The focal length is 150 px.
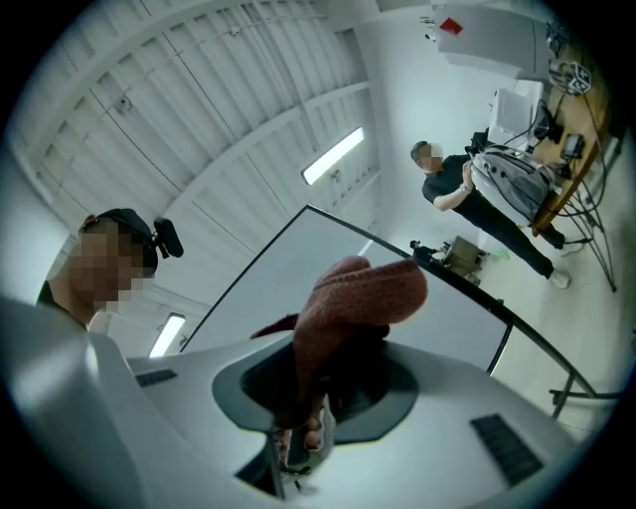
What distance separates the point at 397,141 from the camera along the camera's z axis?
2.11m

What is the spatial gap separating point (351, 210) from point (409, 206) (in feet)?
4.59

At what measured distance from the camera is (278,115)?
1.24 metres

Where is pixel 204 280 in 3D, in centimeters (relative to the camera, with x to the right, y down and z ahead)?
(-147.2, 38.1, 170.2)

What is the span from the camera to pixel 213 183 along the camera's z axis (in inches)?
50.99

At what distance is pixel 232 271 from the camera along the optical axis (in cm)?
195.5

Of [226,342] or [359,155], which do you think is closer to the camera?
[226,342]

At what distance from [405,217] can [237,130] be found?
149.38 inches

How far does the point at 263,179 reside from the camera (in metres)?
1.66

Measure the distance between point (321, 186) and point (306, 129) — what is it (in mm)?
896

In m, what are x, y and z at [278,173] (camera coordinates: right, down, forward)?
(-0.469, -0.997, 1.751)

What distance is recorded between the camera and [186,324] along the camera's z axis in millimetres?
1730

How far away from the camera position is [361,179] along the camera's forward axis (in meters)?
2.92

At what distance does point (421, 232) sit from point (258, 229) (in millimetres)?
3739

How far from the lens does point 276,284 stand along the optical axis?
0.60 metres

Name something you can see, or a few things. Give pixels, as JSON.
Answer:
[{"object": "cloth", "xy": [363, 298]}]

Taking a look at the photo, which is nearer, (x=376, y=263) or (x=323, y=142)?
(x=376, y=263)

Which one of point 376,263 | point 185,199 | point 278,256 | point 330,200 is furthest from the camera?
point 330,200
